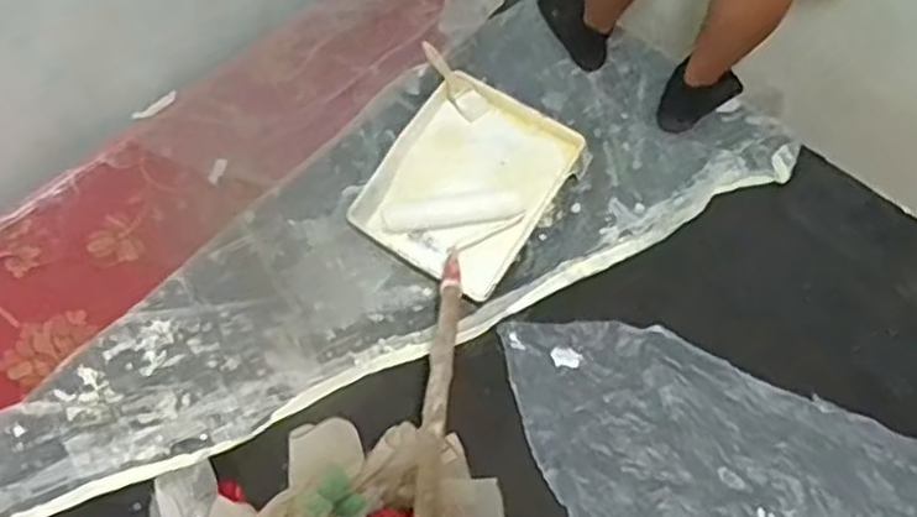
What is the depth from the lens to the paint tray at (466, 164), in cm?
142.6
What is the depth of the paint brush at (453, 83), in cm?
148.2
